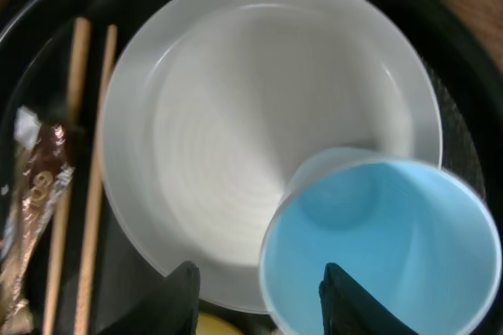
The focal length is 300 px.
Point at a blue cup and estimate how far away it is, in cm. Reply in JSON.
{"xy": [379, 215], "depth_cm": 16.7}
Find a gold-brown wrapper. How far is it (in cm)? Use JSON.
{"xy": [42, 180], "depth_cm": 18.0}
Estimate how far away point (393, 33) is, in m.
0.14
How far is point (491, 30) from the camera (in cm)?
16.0
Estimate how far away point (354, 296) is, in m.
0.07
